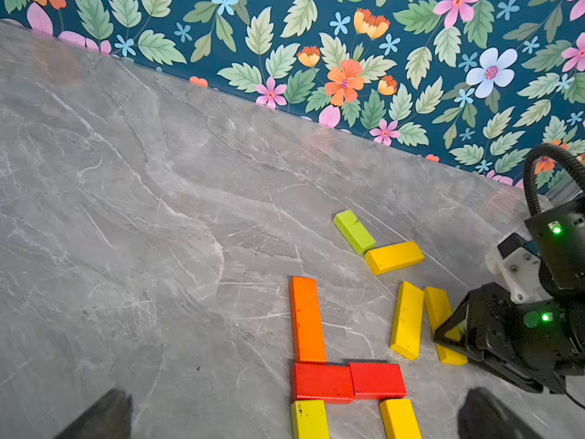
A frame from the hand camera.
Input: lateral delta fingertips to the bright yellow bar @ x=406, y=329
Answer in inches. Answer in JSON. Use signs: + is right.
Output: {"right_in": 4.8}
Input: Would the lime green bar @ x=352, y=229 remain out ahead of the end effector after it moves 20 inches forward? Answer in JSON.
Output: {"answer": false}
Input: Is the lime green bar @ x=352, y=229 left or right of the gripper, and by how much? Answer in inches. Answer in JSON. Count right as positive.
Output: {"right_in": 2.7}
Input: Report the distance the orange bar @ x=308, y=329 lies ahead of the fingertips along the gripper's heading. Answer in inches. Answer in JSON.
Output: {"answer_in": 8.0}
Input: From the camera, how far is the bright yellow bar @ x=406, y=329? Answer in inches. Answer in JSON.
Output: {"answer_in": 15.9}
